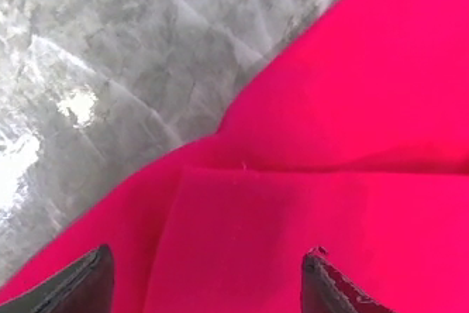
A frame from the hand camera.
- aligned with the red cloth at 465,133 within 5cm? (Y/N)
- N
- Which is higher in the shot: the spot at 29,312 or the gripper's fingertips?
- the gripper's fingertips
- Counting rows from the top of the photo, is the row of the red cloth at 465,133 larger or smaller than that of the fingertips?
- smaller
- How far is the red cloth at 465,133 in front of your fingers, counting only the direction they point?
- 56mm
